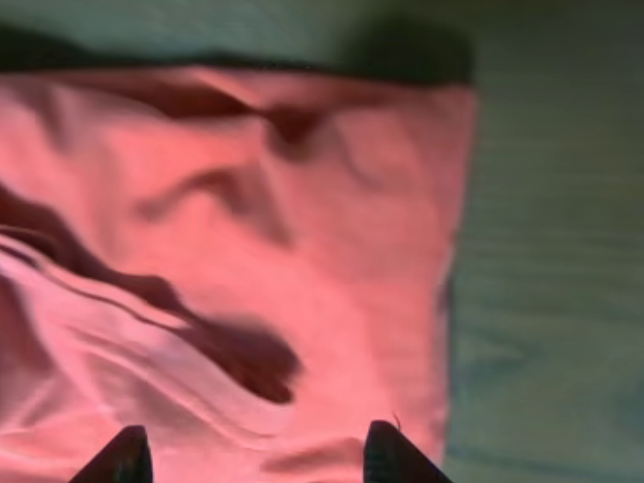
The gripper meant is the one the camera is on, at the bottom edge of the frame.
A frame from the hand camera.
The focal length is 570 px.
**Question:** Can you tell me the distance from the gripper's fingers to the cloth at column 32, row 260? Don't use digits.
**Answer:** five inches

